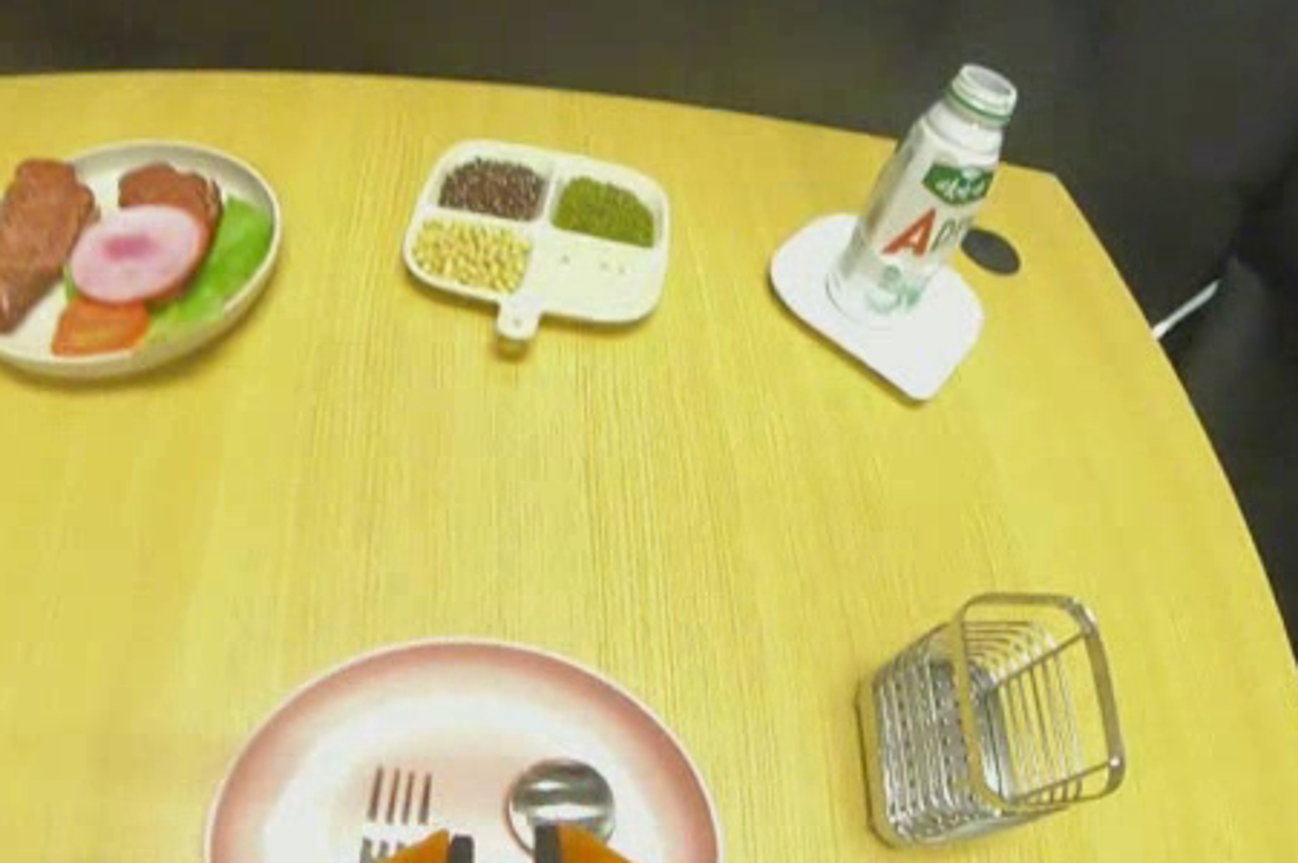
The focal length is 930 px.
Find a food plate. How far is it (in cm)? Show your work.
Position in the image: (582, 280)
Endpoints: (411, 218), (664, 275)
Size in the image = √((664 − 411)² + (275 − 218)²) = 259 px
Actual size ≈ 15.6 cm
Depth = focal length × actual size ÷ size in the image = 930 × 15.6 ÷ 259 = 56.0 cm
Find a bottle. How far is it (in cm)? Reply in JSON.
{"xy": [928, 194], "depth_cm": 48.4}
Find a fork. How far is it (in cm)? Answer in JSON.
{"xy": [404, 789], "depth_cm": 34.7}
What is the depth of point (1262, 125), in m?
0.67
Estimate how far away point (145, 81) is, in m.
0.63
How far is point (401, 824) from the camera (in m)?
0.34
